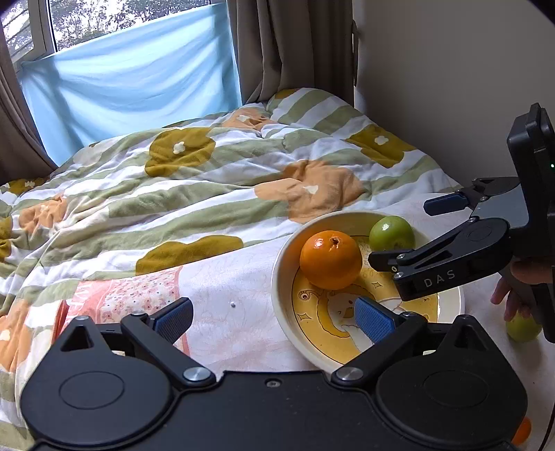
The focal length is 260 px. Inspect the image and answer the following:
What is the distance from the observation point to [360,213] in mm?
294

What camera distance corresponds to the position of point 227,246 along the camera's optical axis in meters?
0.551

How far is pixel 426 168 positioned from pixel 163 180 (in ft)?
2.594

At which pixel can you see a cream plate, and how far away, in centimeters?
(281,277), 24.7 centimeters

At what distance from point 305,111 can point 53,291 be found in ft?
3.557

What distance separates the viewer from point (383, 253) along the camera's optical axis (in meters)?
0.200

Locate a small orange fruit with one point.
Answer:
(520, 430)

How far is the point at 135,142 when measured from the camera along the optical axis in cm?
85.3

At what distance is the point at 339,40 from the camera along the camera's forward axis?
98.9cm

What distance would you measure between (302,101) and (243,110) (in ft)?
0.862

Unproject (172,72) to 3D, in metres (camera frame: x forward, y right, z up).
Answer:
(1.048, -0.514, 0.860)

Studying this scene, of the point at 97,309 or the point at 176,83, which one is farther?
the point at 176,83

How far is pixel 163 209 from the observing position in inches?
25.86

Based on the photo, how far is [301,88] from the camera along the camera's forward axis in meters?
0.984

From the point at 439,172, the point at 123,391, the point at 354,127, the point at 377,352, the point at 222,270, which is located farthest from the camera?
the point at 354,127

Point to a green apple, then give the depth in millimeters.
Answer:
(390, 235), 249 millimeters

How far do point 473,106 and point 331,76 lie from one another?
0.776 metres

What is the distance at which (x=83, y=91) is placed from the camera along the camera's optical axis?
891 mm

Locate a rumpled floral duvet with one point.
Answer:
(208,180)

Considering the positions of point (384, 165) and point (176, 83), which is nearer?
point (384, 165)

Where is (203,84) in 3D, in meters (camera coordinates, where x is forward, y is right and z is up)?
(1.151, -0.370, 0.822)
